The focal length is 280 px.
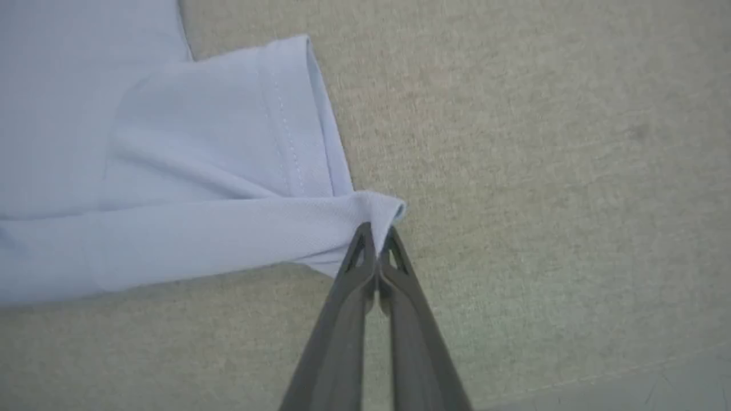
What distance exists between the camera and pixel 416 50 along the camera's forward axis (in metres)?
0.123

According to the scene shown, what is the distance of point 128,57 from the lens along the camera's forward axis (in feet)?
0.431

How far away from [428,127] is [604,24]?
0.091 metres

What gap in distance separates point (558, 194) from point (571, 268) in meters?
0.032

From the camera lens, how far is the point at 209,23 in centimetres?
12.8

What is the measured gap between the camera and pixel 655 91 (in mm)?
117

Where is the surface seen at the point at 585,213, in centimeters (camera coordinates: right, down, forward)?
(9.5, 0.4, 11.9)

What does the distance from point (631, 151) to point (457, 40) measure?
0.090m

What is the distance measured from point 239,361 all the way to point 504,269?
0.416 feet

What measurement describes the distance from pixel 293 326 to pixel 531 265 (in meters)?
0.108

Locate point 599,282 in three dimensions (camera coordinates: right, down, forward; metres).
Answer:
(0.102, 0.034, 0.118)

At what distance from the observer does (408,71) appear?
0.401 feet

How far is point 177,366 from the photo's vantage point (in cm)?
12.9

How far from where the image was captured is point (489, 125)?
0.395 ft

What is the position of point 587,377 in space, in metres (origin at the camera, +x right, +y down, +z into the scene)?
(0.097, 0.075, 0.117)

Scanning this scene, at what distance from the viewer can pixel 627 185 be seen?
11.8 centimetres

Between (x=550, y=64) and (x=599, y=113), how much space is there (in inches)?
1.18

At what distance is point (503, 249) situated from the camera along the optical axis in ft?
0.397
